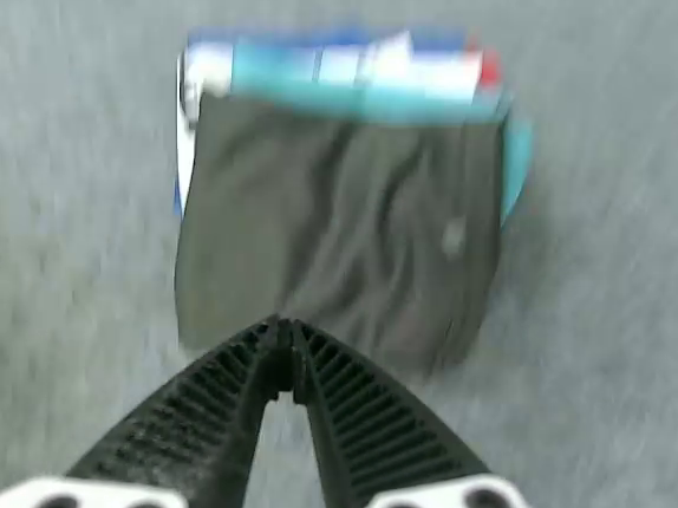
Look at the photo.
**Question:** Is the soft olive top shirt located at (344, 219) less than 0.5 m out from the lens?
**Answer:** yes

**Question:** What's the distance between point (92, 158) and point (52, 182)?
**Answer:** 0.028 m

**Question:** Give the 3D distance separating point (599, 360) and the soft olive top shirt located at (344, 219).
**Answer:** 0.179 m

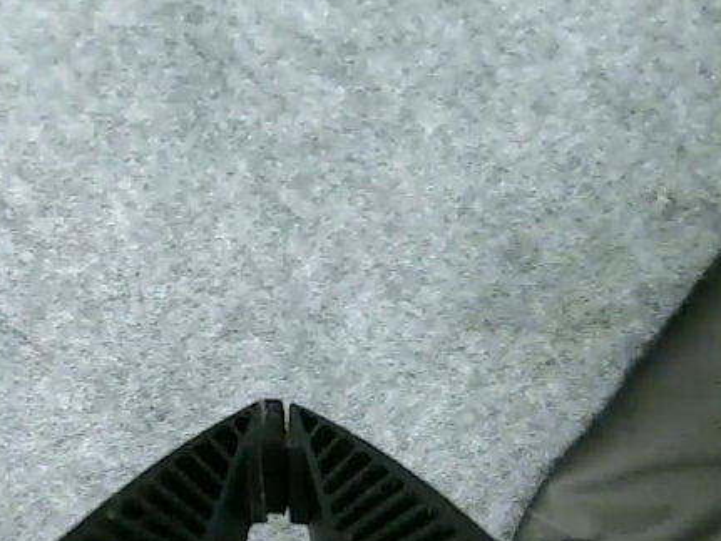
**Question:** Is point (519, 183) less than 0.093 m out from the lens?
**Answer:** no

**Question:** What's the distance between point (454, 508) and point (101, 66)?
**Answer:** 0.136 m

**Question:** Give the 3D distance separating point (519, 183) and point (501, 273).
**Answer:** 0.024 m

